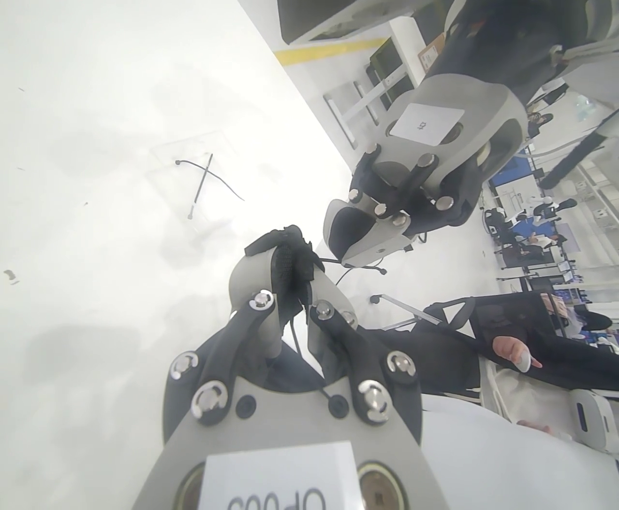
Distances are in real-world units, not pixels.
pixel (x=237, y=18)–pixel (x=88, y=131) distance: 0.365 m
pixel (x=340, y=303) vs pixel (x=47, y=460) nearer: Pixel (x=340, y=303)
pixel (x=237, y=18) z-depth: 0.392 m
